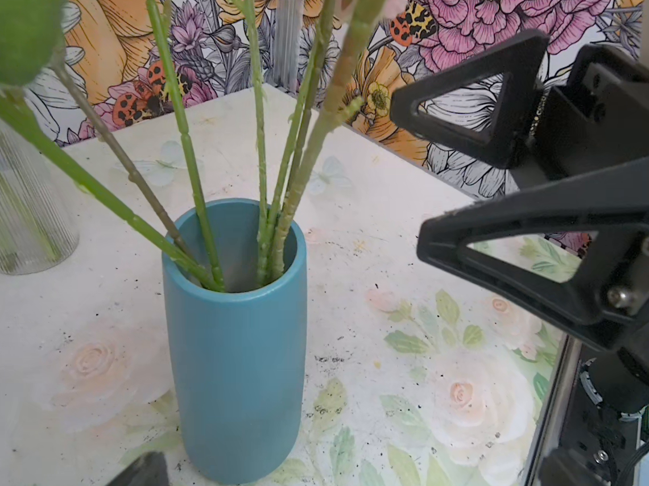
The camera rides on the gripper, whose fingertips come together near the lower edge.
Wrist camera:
tool tip to the blue vase along axis (cm) = 8.9
the stem seen at (211, 246) distance along gripper axis (cm) = 12.8
the blue vase left-right relation to gripper = left
the stem seen at (211, 246) lateral displacement from the fingertips (cm; count right as positive) = -8.0
